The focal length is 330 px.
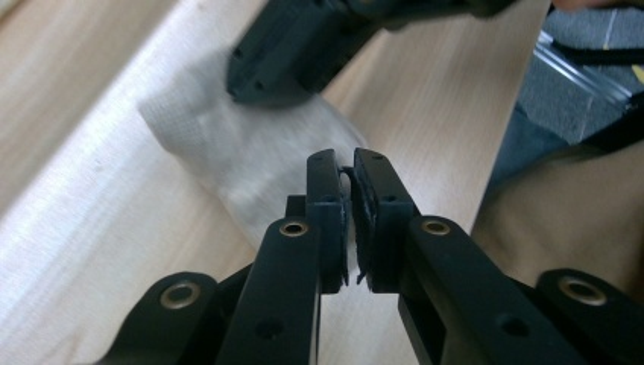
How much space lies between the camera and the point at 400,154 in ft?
0.51

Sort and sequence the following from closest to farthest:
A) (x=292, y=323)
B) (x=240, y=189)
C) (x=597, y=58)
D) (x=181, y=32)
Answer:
(x=292, y=323), (x=240, y=189), (x=181, y=32), (x=597, y=58)

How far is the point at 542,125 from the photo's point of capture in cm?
97.8

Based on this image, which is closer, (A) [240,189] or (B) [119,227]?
(A) [240,189]

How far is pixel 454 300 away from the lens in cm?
5.0

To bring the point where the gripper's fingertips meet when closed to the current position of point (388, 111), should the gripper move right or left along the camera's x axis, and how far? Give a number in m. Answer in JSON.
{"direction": "right", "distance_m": 0.022}

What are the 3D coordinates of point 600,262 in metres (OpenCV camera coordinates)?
(0.144, 0.041, 0.169)

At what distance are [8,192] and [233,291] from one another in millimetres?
111

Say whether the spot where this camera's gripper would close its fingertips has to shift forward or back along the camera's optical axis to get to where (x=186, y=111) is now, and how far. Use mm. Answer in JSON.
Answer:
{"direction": "back", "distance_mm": 34}

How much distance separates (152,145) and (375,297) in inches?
4.37

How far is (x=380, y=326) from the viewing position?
138mm

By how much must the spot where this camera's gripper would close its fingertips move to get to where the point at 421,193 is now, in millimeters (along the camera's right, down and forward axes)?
(37, -2, 41)

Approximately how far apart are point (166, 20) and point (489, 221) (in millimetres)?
196

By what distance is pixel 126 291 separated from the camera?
11.9 centimetres

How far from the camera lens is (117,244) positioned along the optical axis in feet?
0.40

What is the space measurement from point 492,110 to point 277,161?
0.13m

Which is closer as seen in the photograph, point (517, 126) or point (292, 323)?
point (292, 323)

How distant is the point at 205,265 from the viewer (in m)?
0.13

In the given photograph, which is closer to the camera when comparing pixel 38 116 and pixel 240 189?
pixel 240 189

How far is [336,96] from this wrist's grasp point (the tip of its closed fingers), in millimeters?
62

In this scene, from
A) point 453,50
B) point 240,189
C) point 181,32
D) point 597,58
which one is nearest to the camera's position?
point 240,189

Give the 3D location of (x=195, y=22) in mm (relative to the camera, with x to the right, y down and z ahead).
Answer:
(-56, -72, 146)

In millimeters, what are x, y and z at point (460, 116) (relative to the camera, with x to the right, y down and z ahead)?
(71, -34, 168)

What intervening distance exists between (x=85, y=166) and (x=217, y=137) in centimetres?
6.9

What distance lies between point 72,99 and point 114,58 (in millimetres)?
23

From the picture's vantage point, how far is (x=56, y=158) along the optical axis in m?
0.12

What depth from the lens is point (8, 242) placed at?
11.4 cm
